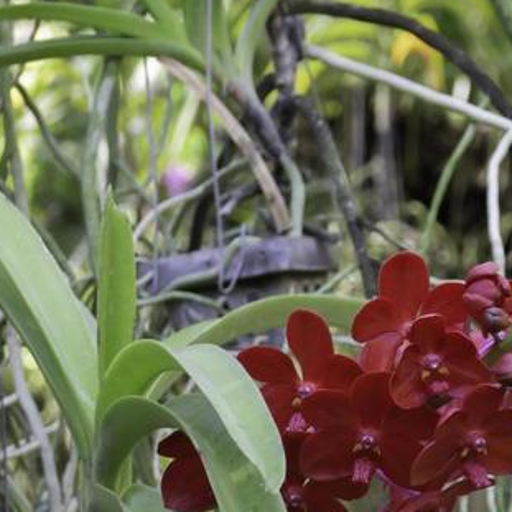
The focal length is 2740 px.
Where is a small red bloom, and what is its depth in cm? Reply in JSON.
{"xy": [363, 435], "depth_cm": 103.6}
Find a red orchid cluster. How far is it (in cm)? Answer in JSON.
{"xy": [400, 407], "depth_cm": 102.6}
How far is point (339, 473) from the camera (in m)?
1.042
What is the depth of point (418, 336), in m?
1.022
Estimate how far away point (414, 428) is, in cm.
103.1
